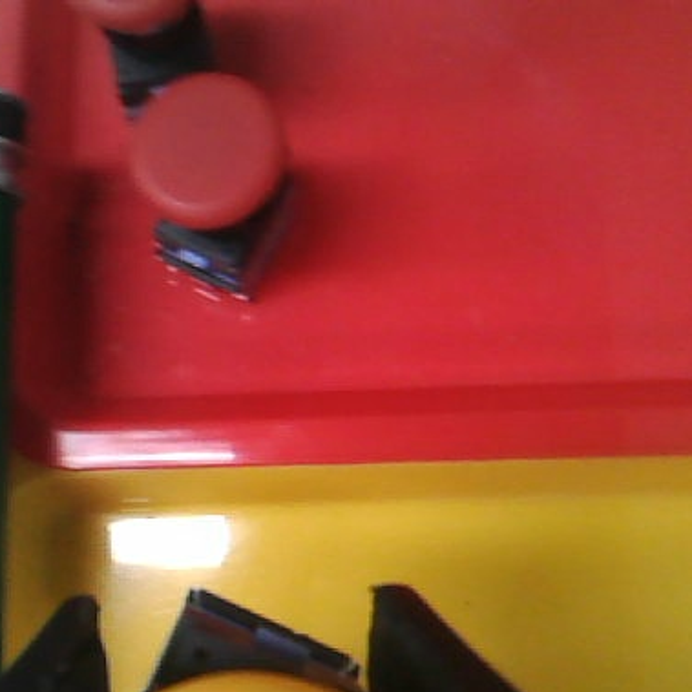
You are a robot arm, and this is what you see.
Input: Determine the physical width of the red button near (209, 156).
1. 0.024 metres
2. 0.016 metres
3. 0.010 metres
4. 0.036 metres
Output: 4
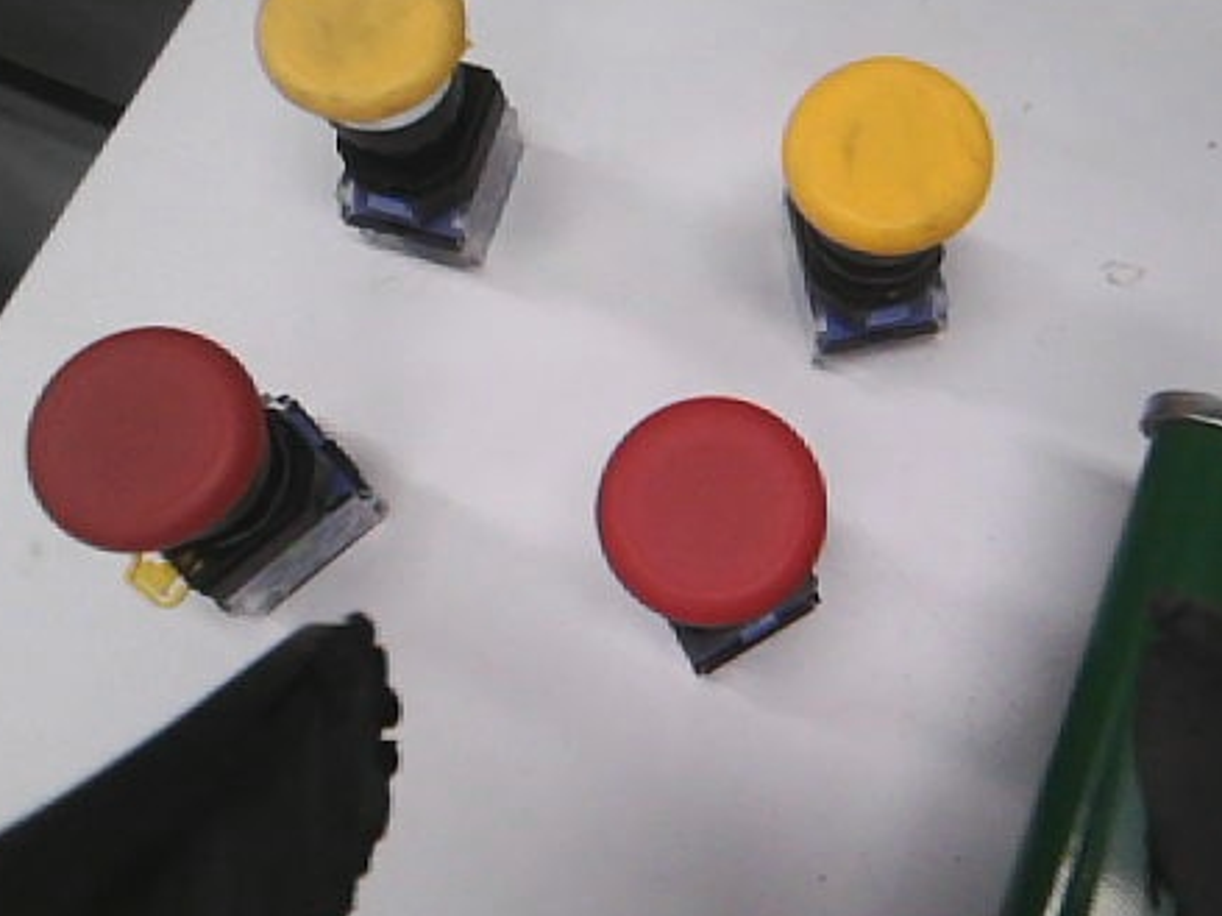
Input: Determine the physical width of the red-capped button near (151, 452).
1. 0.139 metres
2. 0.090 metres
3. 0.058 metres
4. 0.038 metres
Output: 4
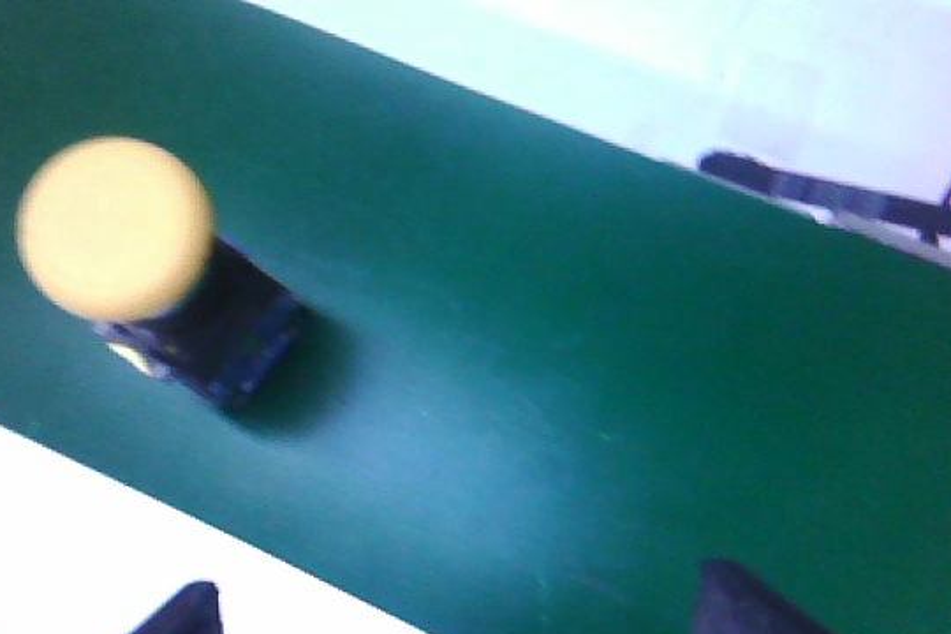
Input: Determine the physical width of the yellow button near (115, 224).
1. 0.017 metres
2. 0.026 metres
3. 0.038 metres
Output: 3
